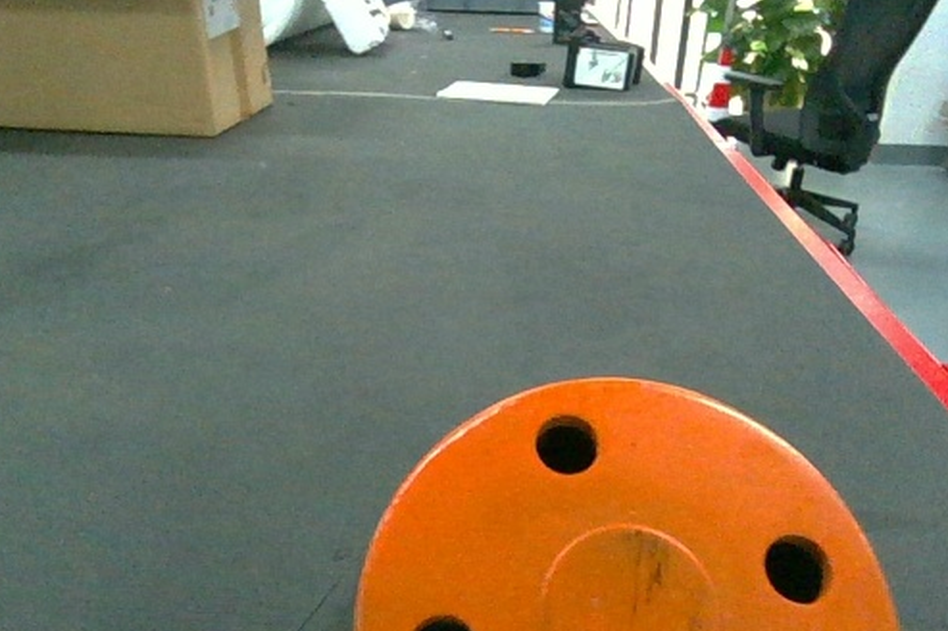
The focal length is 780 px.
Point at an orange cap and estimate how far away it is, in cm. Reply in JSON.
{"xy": [633, 608], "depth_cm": 6.5}
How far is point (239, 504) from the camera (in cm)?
44.0
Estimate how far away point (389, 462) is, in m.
0.477
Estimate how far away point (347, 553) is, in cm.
40.8
